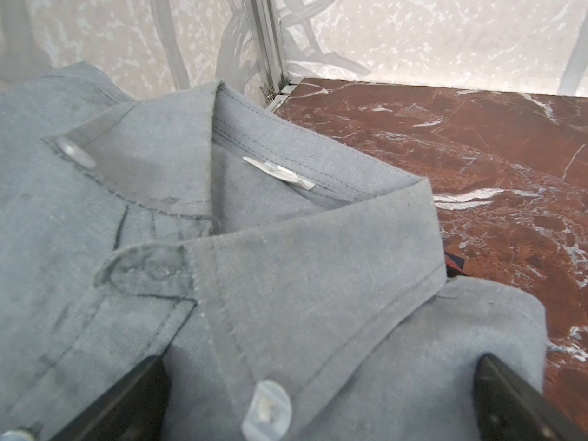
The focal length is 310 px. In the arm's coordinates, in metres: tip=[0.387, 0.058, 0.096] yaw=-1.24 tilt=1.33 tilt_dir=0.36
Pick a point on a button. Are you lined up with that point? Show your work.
Button: pixel (267, 421)
Spot straight below the gripper: (320, 377)
Offset right in the image ≈ -0.012 m
Offset up in the image ≈ -0.014 m
Image right, in the arm's axes = (cos(yaw), sin(yaw)) = (cos(-1.24), sin(-1.24)) = (0.325, -0.946)
Image up, in the arm's axes = (-sin(yaw), cos(yaw)) = (0.946, 0.325)
Move = offset right × image right + offset up × image up = -0.012 × (0.325, -0.946) + (-0.014) × (0.946, 0.325) = (-0.017, 0.007) m
Target = tip + move = (0.387, 0.058) + (-0.017, 0.007) = (0.370, 0.065) m
Distance to move = √((-0.017)² + 0.007²) = 0.018 m
Lined up (within 0.02 m)? 0.018 < 0.02, so yes
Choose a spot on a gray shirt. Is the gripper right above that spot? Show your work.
Gray shirt: pixel (87, 237)
Spot straight below the gripper: (320, 377)
Offset right in the image ≈ -0.079 m
Offset up in the image ≈ 0.038 m
Image right, in the arm's axes = (cos(yaw), sin(yaw)) = (cos(-1.24), sin(-1.24)) = (0.325, -0.946)
Image up, in the arm's axes = (-sin(yaw), cos(yaw)) = (0.946, 0.325)
Move = offset right × image right + offset up × image up = -0.079 × (0.325, -0.946) + 0.038 × (0.946, 0.325) = (0.010, 0.087) m
Target = tip + move = (0.387, 0.058) + (0.010, 0.087) = (0.397, 0.145) m
Distance to move = √(0.010² + 0.087²) = 0.088 m
Lined up (within 0.02 m)? 0.088 ≥ 0.02, so no
